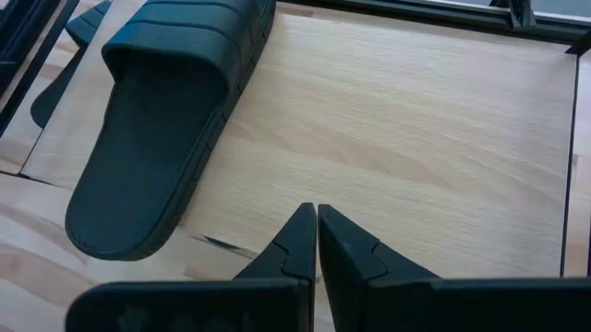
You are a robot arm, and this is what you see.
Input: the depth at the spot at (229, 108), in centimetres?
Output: 22.6 cm
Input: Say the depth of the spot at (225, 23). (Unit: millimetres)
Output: 202 mm
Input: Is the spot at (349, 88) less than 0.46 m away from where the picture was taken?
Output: Yes
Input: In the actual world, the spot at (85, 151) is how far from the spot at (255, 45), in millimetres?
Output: 169 mm
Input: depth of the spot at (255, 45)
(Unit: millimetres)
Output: 230 mm
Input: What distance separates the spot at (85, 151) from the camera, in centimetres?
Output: 25.2 cm
